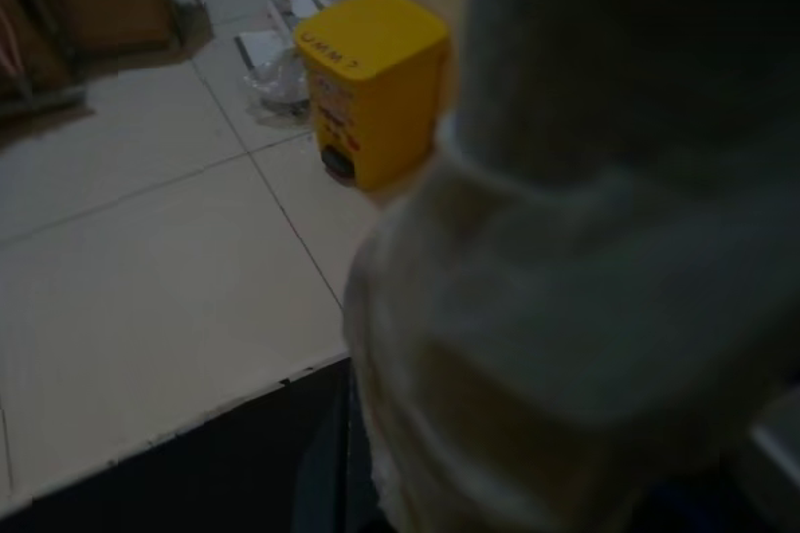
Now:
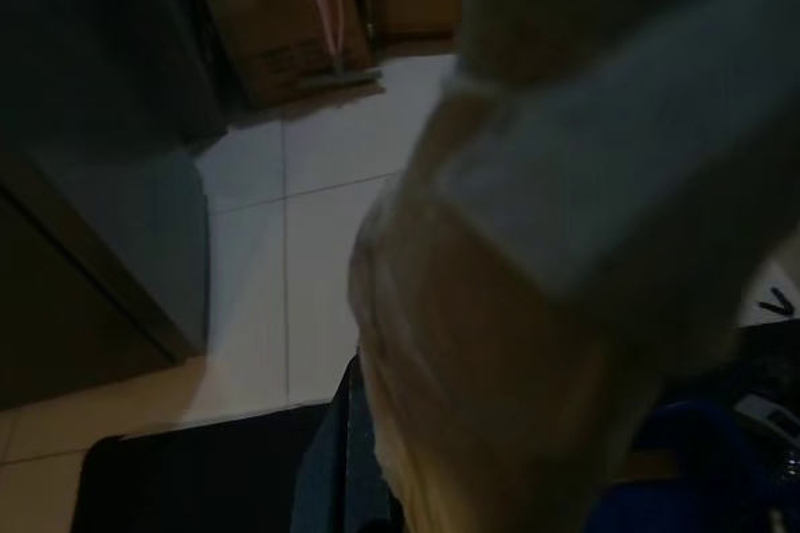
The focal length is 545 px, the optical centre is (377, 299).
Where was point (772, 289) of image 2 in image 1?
hidden
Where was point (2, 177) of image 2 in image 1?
out of view
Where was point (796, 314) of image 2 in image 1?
hidden
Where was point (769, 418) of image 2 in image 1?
hidden
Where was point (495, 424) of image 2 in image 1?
on the gripper
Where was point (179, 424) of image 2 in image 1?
out of view
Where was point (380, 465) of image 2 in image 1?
on the gripper
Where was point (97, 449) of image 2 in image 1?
out of view
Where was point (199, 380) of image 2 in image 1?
out of view
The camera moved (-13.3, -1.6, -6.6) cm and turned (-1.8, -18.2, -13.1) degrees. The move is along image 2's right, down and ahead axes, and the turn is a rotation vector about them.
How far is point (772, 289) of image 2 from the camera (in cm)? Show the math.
In image 1: hidden, so can't triangulate
Estimated depth: about 88.2 cm
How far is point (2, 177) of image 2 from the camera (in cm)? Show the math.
In image 1: out of view, so can't triangulate
Estimated depth: about 60.5 cm
